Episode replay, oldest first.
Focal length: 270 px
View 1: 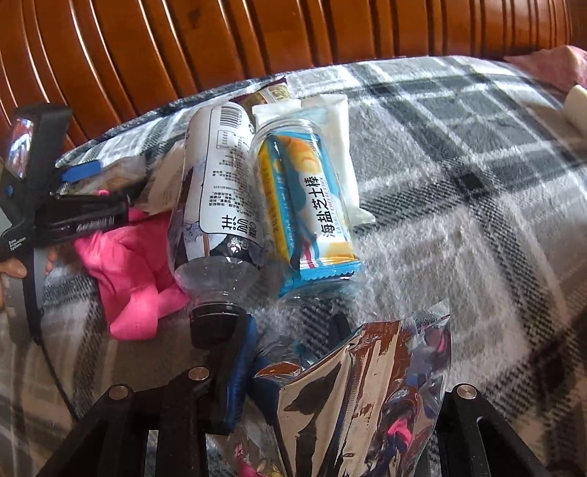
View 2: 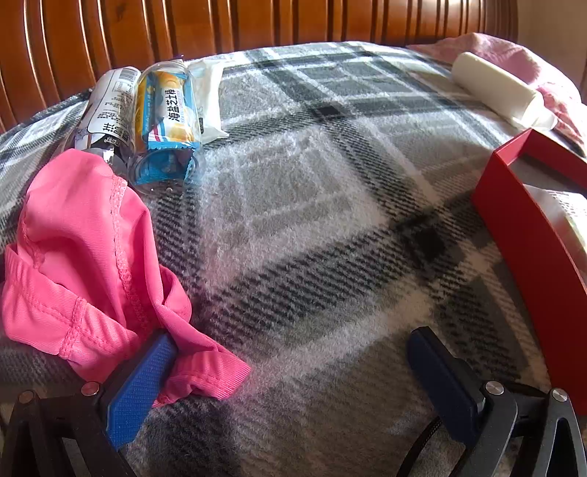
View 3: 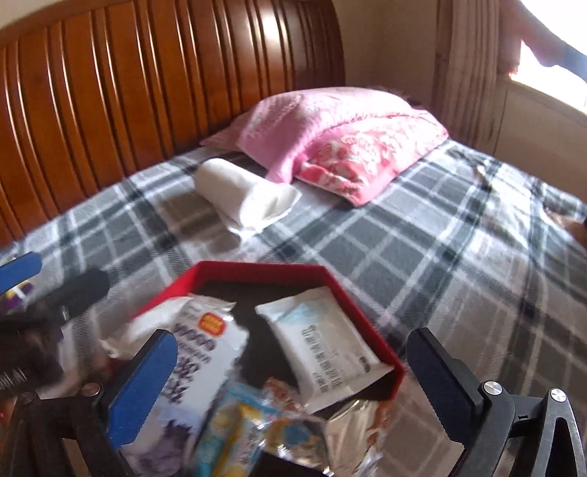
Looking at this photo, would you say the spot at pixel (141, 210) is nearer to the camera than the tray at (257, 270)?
no

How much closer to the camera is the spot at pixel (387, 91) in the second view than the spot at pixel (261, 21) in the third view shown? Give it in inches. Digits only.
14.2

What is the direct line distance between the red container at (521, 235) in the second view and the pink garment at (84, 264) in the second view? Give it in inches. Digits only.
7.9

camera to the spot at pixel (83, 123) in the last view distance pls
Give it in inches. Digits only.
16.9

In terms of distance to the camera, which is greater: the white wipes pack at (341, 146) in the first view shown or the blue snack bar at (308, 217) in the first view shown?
white wipes pack

